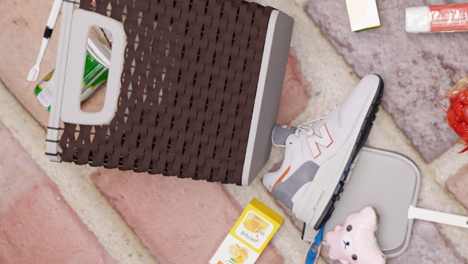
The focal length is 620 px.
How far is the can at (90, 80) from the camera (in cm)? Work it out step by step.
Opposite edges: (44, 108), (109, 48)
Physical span ≈ 13.6 cm
Span in pixels = √((109 − 44)² + (108 − 48)²) = 88 px
Distance from the camera = focal length × physical span / span in pixels = 620 × 13.6 / 88 = 95.8 cm
